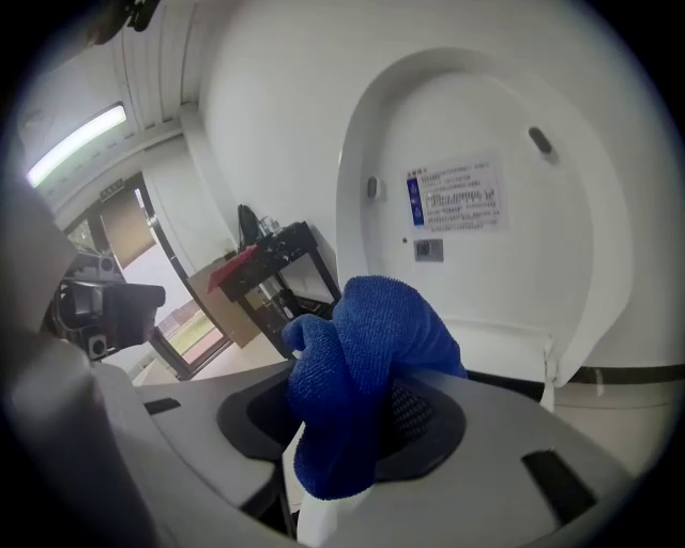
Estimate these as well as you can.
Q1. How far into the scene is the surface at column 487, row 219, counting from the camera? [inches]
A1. Its depth is about 6.9 inches.

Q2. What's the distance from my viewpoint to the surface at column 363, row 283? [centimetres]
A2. 9.5 centimetres.

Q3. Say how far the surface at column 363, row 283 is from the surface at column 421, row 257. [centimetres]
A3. Straight line: 21.3 centimetres.

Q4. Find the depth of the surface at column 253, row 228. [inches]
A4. The depth is 43.0 inches.

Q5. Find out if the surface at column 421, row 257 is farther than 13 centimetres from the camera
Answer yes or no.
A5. Yes

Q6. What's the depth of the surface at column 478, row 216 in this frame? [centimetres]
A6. Close to 18.1 centimetres.

